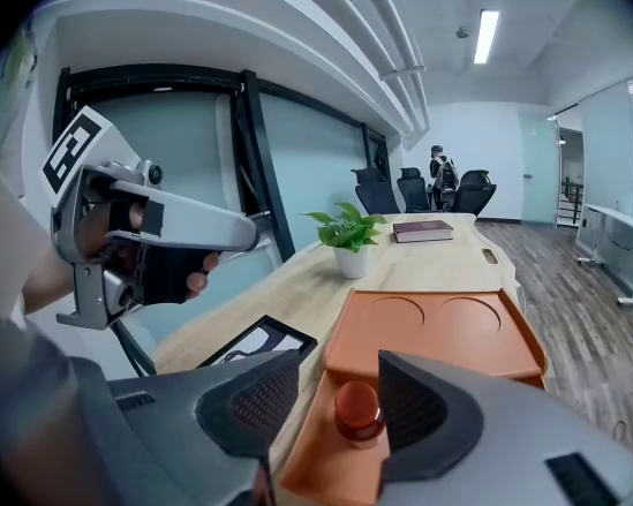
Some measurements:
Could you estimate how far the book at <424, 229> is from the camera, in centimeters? 59.2 centimeters
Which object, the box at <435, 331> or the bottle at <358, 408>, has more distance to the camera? The box
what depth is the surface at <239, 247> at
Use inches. 4.7 inches
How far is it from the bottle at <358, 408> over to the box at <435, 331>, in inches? 5.5 inches
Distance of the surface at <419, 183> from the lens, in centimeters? 232.7 centimeters
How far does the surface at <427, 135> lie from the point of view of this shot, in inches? 114.8 inches
